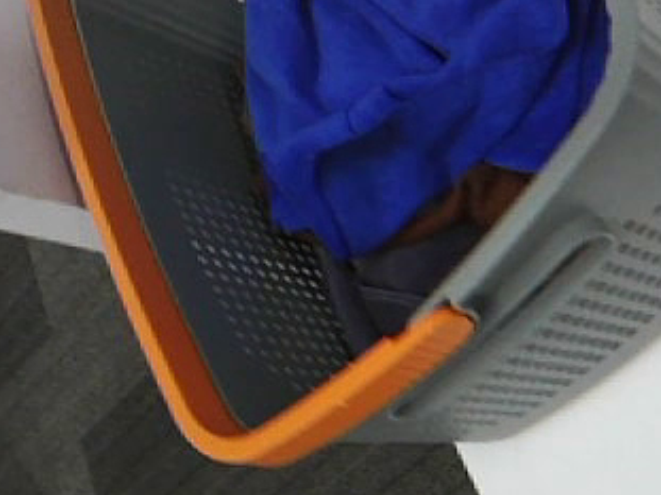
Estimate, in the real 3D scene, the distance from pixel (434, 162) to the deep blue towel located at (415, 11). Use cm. 9.2 centimeters or so.
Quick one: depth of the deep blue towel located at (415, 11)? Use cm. I'd say 57.1 centimeters.
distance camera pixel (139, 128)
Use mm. It's roughly 596 millimeters from the lens.
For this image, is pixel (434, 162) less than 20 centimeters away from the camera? No
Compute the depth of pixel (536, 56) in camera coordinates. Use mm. Roughly 511 millimeters.
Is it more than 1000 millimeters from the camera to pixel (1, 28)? No
